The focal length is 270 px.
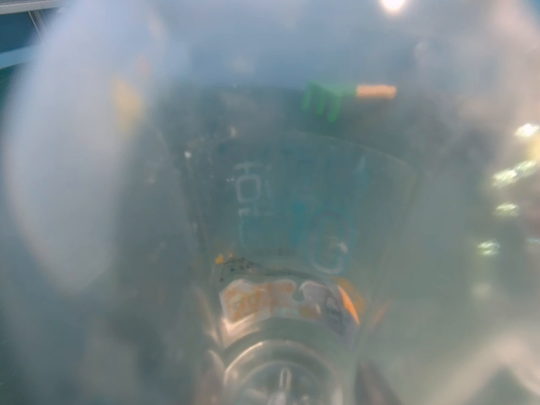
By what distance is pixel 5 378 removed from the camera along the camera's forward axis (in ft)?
0.417

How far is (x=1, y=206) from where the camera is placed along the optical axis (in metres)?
0.207

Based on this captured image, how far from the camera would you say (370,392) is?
8.4 centimetres

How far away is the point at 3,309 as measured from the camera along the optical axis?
0.151 metres

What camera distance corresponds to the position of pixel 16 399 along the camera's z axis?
121mm

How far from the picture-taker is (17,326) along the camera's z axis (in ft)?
0.473
